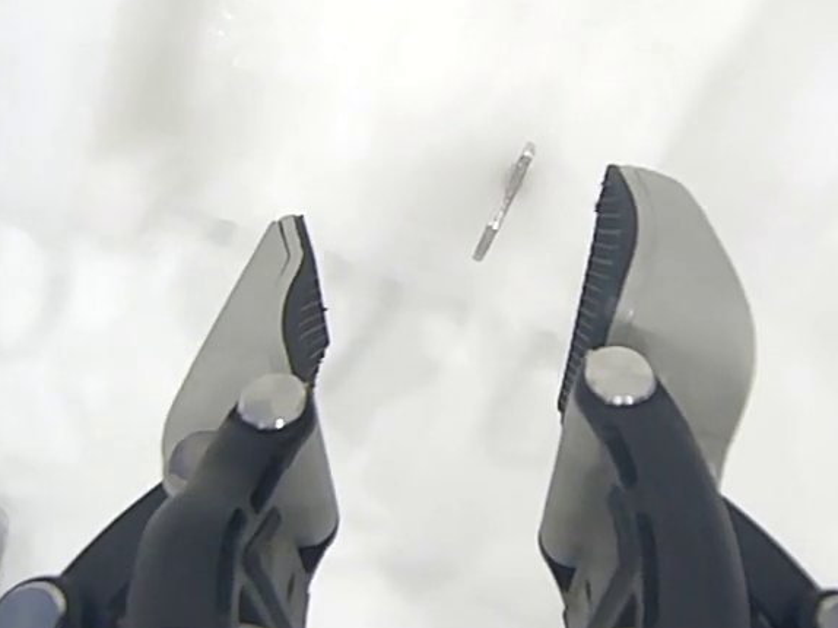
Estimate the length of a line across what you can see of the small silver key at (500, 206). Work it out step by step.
True span ≈ 3.4 cm
Edges: (475, 260), (532, 143)
Apparent span = √((532 − 475)² + (260 − 143)²) = 130 px
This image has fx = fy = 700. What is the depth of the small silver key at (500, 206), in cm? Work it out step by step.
Depth = focal length × true span ÷ apparent span = 700 × 3.4 ÷ 130 = 18.3 cm
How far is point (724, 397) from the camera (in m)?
0.091
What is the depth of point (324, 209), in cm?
17.8
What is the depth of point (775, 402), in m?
0.231
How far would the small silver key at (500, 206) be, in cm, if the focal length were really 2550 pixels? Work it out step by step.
Depth = focal length × true span ÷ apparent span = 2550 × 3.4 ÷ 130 = 66.7 cm
